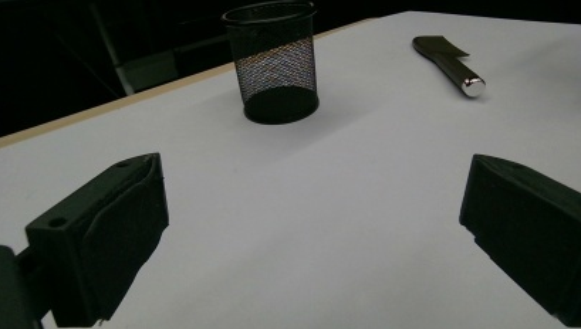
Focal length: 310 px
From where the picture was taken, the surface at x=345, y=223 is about 0.20 metres away.
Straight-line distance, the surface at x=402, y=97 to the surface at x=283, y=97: 0.14 metres.
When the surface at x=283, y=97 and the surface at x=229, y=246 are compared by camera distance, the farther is the surface at x=283, y=97.
